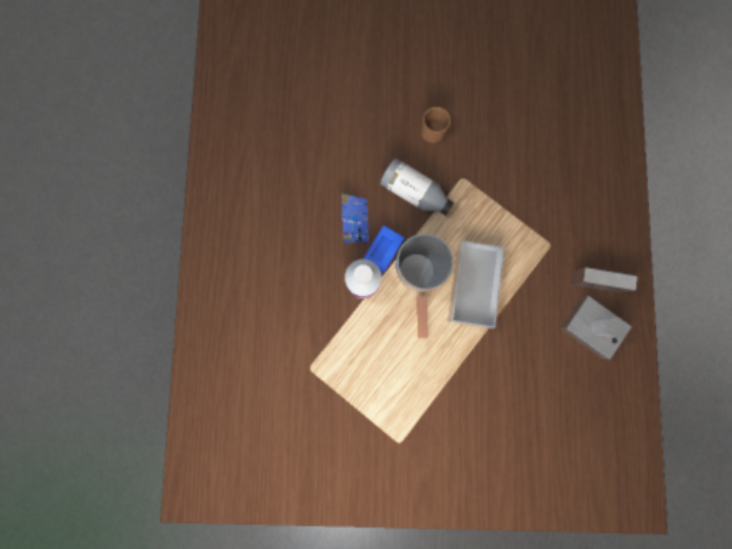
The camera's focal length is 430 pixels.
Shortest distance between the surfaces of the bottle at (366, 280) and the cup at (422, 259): 1 inch
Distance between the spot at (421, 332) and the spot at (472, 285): 5 inches
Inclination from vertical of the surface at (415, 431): 84 degrees
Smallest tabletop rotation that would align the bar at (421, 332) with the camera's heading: 2 degrees
